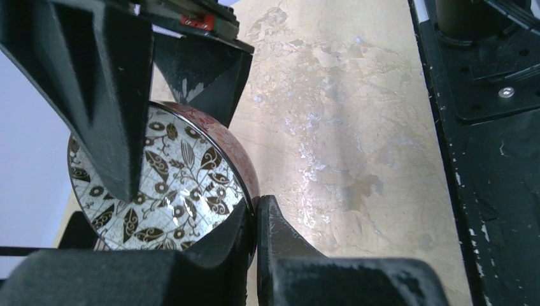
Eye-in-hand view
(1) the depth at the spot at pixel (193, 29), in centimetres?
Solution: 14
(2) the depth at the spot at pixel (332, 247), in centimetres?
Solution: 26
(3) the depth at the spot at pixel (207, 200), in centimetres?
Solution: 16
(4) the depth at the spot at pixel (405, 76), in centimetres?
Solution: 28
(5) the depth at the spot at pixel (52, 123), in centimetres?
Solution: 61
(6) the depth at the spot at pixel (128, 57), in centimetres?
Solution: 10
